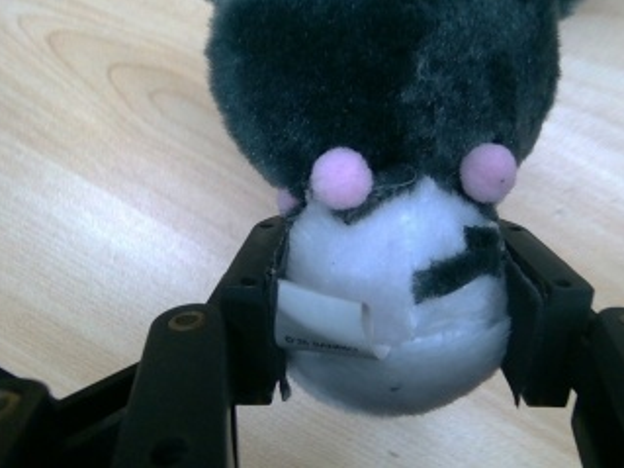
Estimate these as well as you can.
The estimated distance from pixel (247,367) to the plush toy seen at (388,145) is 4.8 cm.
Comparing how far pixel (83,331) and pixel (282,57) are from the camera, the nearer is pixel (282,57).
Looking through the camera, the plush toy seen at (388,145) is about 7.0 cm away.
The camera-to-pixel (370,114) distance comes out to 6.9 cm.
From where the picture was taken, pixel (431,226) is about 7.2 cm away.
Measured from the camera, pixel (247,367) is 8.0 cm away.
